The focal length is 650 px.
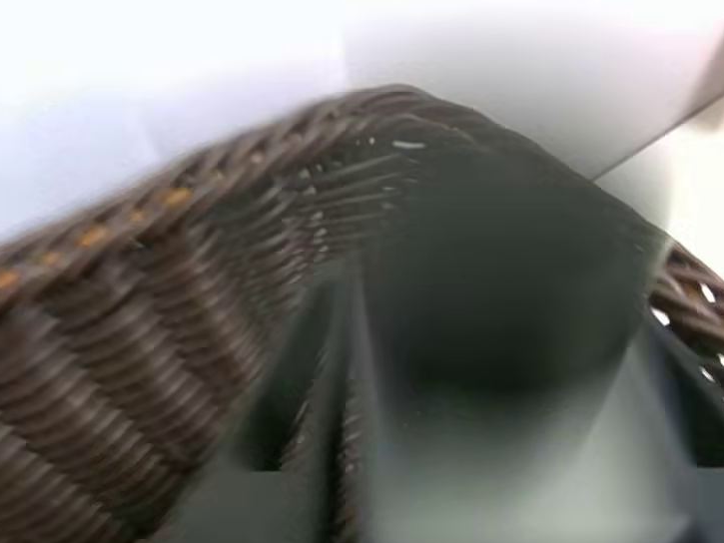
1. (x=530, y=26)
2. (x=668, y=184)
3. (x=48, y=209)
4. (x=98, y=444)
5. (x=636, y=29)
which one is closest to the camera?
(x=48, y=209)

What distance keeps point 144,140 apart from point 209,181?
0.02 meters

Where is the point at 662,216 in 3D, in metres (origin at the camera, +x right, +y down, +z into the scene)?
(0.138, -0.025, 0.287)

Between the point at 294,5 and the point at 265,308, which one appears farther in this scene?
the point at 265,308

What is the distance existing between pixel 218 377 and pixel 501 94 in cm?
14.0

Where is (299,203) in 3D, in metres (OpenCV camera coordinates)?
(-0.017, -0.019, 0.183)

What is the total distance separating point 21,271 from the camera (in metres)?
0.15

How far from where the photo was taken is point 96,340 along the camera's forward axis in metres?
0.17

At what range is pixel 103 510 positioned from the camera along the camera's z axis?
0.20 meters

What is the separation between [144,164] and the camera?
0.552ft

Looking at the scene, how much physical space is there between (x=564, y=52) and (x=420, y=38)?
7.5 cm

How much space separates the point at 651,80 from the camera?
0.950 feet

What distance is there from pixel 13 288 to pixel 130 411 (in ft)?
0.17

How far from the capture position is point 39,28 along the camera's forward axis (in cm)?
13.6

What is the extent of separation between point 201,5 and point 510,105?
12.9 centimetres

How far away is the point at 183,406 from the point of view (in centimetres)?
19.5

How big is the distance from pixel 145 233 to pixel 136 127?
0.084 feet

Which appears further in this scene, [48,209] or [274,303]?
[274,303]

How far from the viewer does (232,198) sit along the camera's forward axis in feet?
0.56

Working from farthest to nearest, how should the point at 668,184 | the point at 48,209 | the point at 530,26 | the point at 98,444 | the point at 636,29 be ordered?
the point at 668,184
the point at 636,29
the point at 530,26
the point at 98,444
the point at 48,209

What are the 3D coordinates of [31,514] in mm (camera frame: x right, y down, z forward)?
(-91, 68, 182)

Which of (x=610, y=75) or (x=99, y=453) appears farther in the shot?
(x=610, y=75)

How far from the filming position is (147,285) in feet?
0.56
